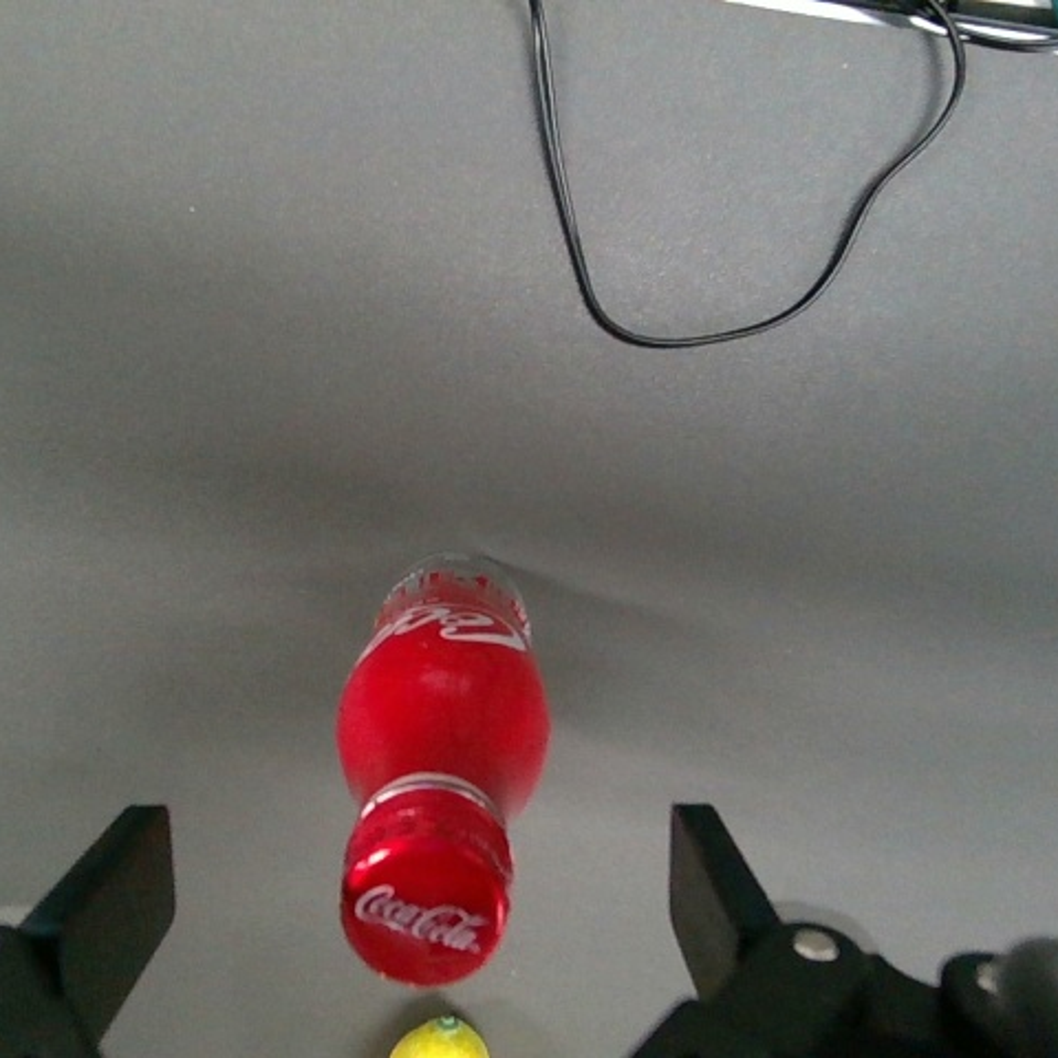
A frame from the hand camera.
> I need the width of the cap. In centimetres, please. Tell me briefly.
It measures about 2.6cm.
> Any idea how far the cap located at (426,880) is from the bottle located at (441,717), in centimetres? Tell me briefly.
Roughly 4.7cm in a straight line.
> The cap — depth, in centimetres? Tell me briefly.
Looks like 12.9cm.
